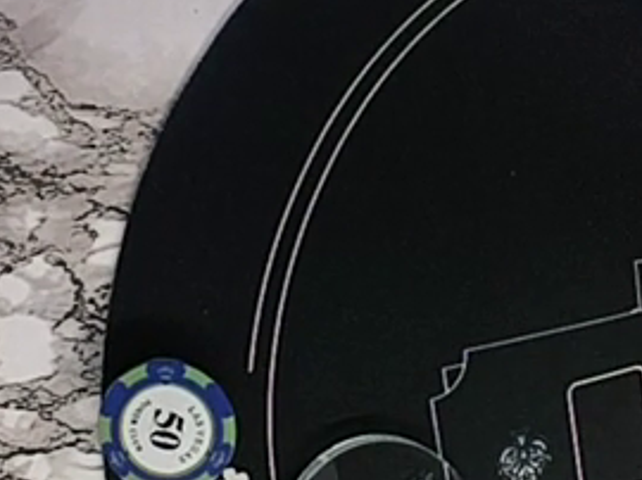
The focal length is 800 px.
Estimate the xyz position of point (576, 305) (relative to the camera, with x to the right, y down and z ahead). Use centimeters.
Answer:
(8.9, 2.3, 26.9)

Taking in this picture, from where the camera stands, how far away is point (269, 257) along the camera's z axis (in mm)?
251

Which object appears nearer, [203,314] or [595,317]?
[203,314]

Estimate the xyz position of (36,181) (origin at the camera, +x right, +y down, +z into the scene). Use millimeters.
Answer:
(-89, -17, 241)

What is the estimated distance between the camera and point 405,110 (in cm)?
26.2

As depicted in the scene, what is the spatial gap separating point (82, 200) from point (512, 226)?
14.2cm

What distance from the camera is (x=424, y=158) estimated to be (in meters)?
0.26

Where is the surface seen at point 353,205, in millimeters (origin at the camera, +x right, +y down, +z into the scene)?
(10, -11, 257)

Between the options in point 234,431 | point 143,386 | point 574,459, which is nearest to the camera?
point 143,386

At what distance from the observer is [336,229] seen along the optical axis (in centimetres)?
25.5

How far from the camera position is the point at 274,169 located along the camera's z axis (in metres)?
0.25

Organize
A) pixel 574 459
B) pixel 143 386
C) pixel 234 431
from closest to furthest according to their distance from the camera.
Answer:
pixel 143 386
pixel 234 431
pixel 574 459

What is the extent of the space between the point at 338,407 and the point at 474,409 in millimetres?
46

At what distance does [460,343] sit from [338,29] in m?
0.11

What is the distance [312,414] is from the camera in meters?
0.25

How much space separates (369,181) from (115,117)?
0.08 metres

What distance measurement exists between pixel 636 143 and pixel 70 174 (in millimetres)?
198

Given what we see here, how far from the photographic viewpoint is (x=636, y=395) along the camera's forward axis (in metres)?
0.27

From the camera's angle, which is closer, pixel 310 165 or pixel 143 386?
pixel 143 386

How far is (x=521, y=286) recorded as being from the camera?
0.27m

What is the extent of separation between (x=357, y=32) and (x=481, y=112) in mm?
50

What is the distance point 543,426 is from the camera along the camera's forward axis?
26.5cm
